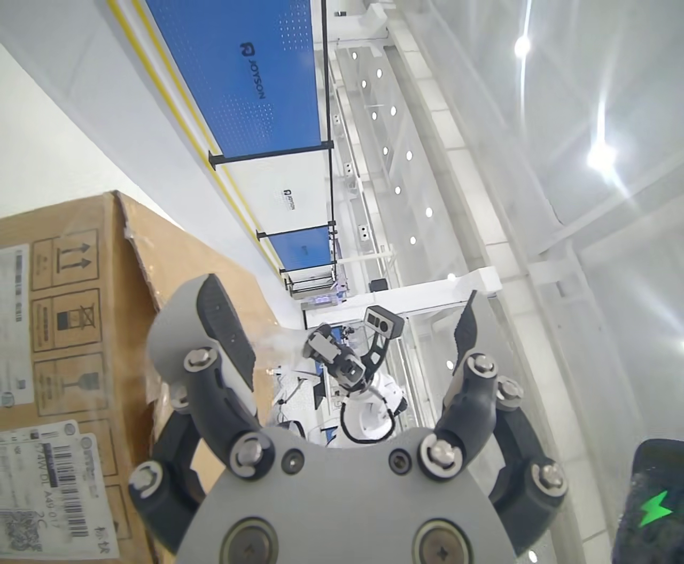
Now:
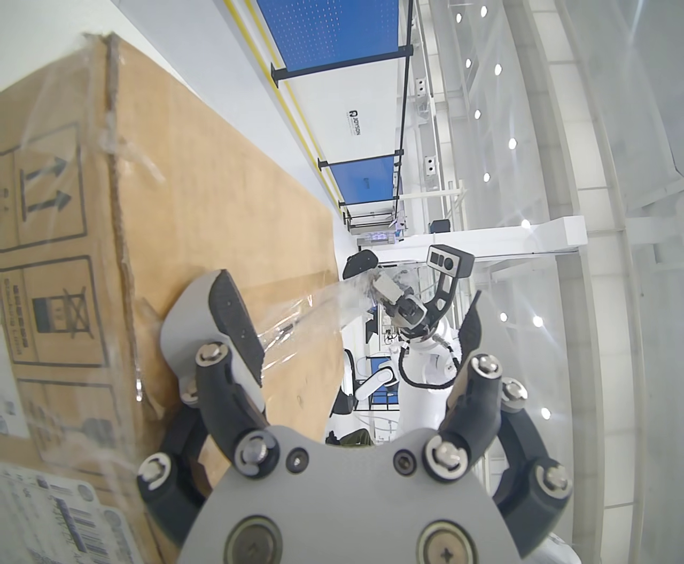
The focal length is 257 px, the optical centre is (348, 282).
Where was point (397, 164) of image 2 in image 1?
[332, 233]
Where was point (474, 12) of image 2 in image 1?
[386, 111]
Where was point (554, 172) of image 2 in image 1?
[464, 233]
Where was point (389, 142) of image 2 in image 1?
[322, 215]
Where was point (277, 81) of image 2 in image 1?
[214, 165]
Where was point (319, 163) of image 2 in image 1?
[258, 234]
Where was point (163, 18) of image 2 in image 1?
[105, 112]
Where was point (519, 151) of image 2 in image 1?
[436, 218]
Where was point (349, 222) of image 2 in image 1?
[291, 287]
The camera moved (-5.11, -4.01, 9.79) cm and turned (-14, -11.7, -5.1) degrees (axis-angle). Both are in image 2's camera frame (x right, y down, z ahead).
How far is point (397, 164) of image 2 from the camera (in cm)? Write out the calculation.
In image 1: (332, 233)
Lens distortion: small
Corrected for the turn = (332, 233) rotated by (14, 11.7, 5.1) degrees = (394, 163)
Disparity in x = 394 − 397 = -3 px, too small to triangulate
Depth ≈ 361.0 cm
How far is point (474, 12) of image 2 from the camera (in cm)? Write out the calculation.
In image 1: (386, 111)
Lens distortion: too large to triangulate
Depth ≈ 635.9 cm
